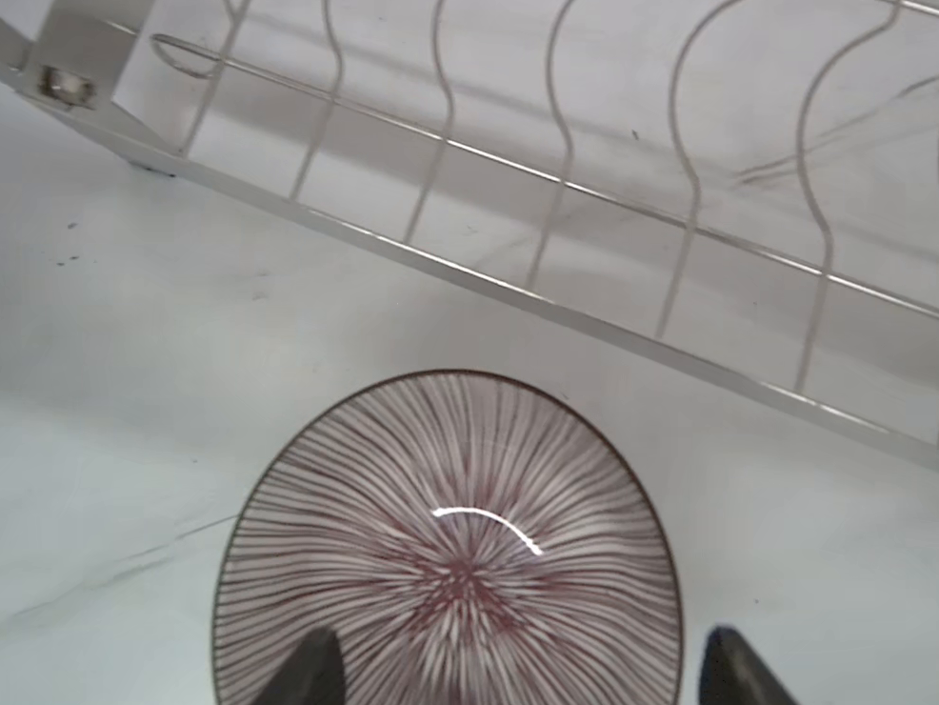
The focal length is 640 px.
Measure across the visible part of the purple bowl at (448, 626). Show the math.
True size: about 11.8 cm
Edges: (209, 634), (684, 634)
Size in pixels = 684 - 209 = 475 px
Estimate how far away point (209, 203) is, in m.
0.238
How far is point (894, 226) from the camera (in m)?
0.213
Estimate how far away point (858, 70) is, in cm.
22.1
